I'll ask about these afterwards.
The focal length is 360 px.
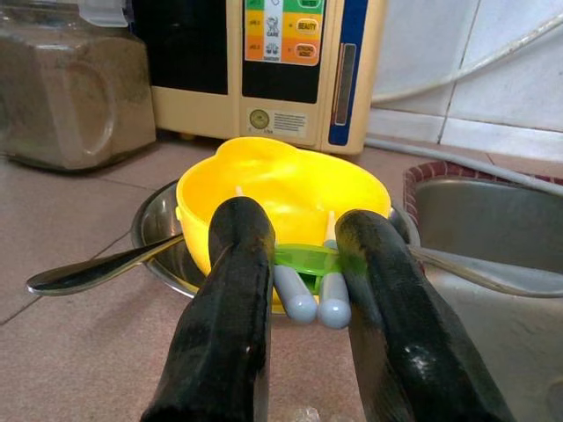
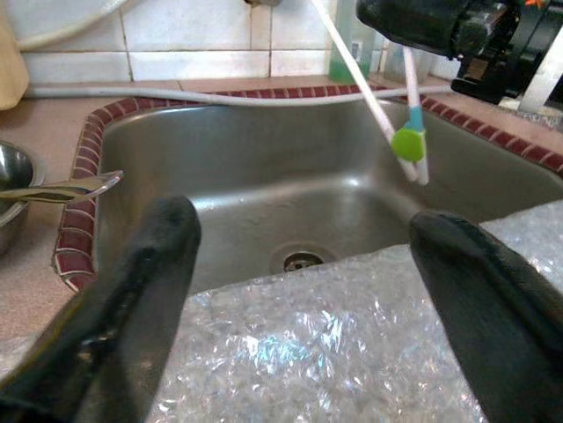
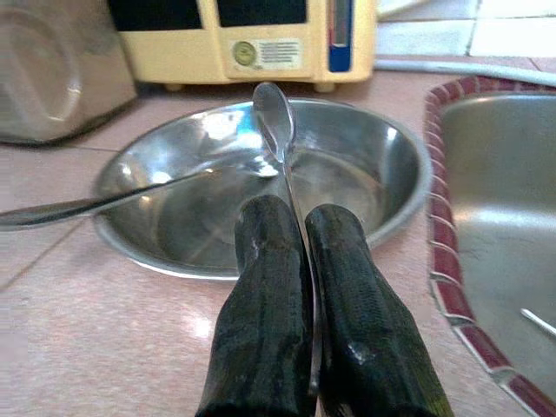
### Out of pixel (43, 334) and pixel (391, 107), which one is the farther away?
pixel (391, 107)

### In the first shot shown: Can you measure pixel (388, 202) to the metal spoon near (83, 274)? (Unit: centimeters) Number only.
15.1

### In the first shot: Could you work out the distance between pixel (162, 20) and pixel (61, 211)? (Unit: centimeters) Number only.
19.1

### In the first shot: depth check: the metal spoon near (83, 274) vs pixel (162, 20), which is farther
pixel (162, 20)

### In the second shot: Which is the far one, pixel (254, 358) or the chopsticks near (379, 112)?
chopsticks near (379, 112)

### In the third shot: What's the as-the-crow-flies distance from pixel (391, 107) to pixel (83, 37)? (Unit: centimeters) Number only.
24.5

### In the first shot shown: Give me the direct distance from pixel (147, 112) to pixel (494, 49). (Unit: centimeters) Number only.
38.8

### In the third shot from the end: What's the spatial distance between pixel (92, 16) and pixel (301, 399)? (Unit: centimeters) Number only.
29.7

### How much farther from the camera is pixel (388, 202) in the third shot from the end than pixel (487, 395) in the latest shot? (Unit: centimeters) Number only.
8.2

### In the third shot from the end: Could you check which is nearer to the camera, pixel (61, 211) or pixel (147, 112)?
pixel (61, 211)

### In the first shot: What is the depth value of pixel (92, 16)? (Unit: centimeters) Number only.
26.4

